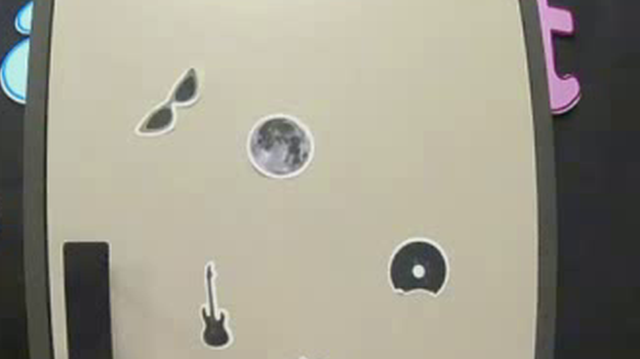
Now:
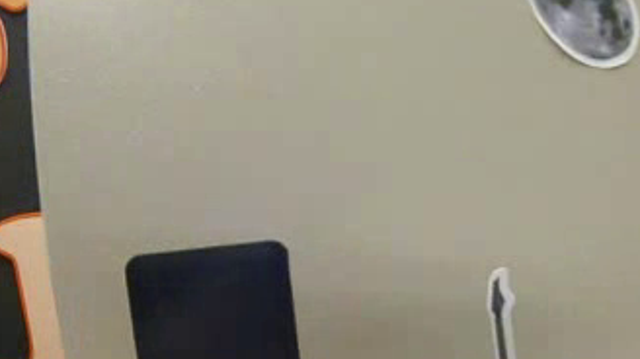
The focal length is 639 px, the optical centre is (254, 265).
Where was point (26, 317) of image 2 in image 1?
out of view
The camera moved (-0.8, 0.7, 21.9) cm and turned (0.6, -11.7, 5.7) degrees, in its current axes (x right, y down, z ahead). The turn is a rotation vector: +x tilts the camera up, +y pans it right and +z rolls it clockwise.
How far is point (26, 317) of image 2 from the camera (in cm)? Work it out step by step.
Same point in image 1: out of view, so can't triangulate
Depth ≈ 76.2 cm
